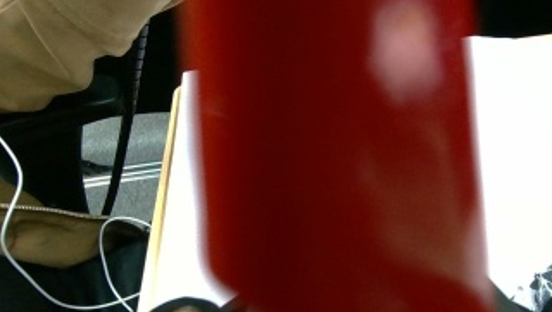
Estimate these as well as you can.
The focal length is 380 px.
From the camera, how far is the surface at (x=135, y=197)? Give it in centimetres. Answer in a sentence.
I'd say 133.0 centimeters.
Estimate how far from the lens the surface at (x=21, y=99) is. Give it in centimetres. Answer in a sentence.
Its depth is about 35.7 centimeters.
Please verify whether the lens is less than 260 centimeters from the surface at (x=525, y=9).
Yes
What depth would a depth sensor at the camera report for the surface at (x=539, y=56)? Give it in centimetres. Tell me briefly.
43.6 centimeters, roughly.
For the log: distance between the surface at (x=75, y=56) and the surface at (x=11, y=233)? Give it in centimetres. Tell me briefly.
Somewhere around 14.8 centimeters.
